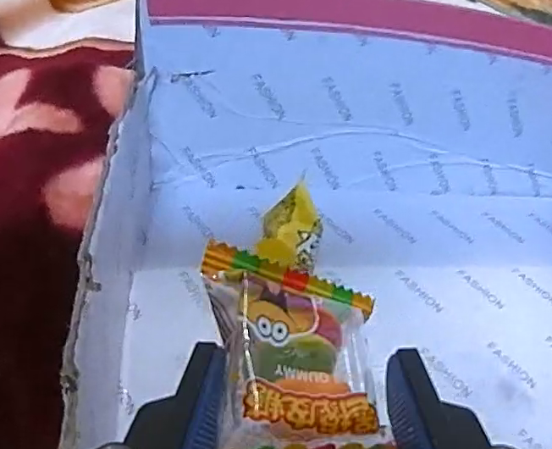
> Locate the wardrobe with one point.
Not in this picture
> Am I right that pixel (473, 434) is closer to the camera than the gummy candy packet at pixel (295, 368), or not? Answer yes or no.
Yes
